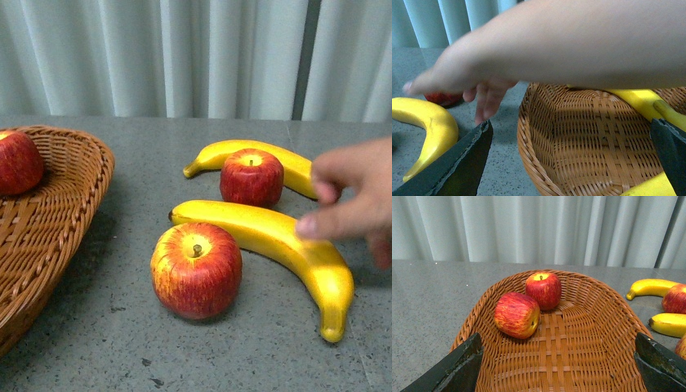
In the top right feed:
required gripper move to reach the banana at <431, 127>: Left 174 mm, then down 124 mm, then forward 126 mm
